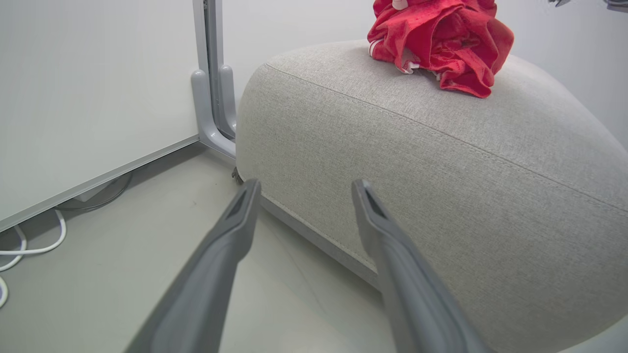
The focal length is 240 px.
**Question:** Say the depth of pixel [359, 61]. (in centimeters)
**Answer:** It's 35.0 centimeters away.

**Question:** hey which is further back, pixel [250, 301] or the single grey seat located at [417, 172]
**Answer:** Pixel [250, 301] is further.

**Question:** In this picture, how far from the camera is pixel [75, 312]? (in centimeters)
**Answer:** 35.0 centimeters.

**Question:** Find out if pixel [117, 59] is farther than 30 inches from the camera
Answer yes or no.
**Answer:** No

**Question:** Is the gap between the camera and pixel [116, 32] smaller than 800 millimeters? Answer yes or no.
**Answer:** Yes

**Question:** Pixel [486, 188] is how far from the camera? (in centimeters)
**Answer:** It's roughly 23.3 centimeters from the lens.

